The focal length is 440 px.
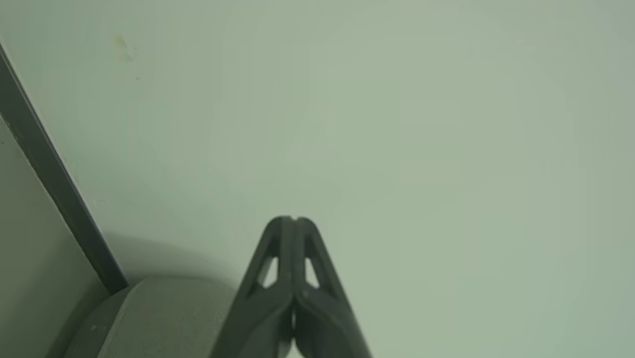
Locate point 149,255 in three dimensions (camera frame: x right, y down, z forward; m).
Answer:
(-0.285, 0.129, 0.716)

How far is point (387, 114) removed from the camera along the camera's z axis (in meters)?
0.561

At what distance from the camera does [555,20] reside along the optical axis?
0.494 meters

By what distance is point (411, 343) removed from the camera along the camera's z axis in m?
0.808

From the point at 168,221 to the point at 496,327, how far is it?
0.586 m

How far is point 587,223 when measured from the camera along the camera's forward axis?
635 mm

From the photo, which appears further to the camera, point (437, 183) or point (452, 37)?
point (437, 183)

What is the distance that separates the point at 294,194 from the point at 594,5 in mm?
410

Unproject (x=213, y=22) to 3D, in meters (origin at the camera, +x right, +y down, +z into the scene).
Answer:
(-0.118, -0.177, 0.503)

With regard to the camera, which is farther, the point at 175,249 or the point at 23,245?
the point at 175,249

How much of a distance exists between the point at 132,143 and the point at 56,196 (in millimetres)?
172

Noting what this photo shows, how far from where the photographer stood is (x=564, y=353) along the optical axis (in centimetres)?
78.8

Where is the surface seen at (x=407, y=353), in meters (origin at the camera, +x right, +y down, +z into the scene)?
(0.172, 0.335, 0.827)

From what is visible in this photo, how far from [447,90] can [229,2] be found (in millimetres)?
270

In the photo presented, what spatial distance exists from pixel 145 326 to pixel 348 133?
446 mm

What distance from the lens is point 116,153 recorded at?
605mm

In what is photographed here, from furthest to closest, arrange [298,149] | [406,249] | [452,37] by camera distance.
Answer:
[406,249], [298,149], [452,37]

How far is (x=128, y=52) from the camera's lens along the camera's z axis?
1.724ft

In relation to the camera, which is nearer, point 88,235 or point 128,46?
point 128,46

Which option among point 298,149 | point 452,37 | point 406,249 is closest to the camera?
point 452,37

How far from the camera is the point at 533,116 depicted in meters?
0.554

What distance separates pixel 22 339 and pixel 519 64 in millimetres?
753

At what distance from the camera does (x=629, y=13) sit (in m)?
0.485
